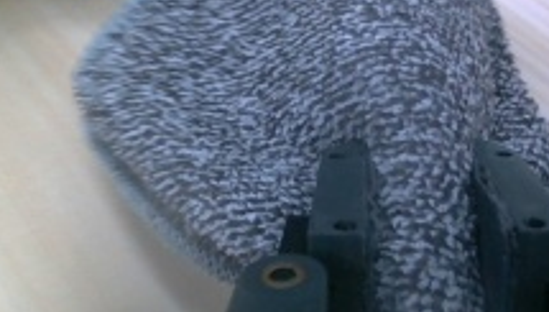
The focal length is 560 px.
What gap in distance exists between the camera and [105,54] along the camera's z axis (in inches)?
4.41

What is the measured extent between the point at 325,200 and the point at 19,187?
14.1 centimetres

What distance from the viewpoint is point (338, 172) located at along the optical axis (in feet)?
0.261

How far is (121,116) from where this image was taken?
0.338 feet

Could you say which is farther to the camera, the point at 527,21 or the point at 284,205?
the point at 527,21

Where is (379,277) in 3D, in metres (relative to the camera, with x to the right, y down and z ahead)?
(0.015, 0.017, 0.075)

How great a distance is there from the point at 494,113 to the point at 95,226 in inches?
4.75

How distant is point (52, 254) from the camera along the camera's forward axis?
0.172 m

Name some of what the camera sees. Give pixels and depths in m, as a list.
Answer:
- bunched grey cloth (312, 65): 0.101 m

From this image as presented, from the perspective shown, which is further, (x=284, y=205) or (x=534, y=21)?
(x=534, y=21)

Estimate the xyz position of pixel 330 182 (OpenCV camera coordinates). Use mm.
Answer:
(8, 4, 77)

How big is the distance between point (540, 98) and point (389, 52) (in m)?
0.095

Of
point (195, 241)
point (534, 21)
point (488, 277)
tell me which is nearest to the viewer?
point (488, 277)

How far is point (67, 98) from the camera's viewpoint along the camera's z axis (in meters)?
0.200

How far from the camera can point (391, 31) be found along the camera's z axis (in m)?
0.100

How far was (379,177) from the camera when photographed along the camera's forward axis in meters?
0.085

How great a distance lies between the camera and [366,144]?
0.088m
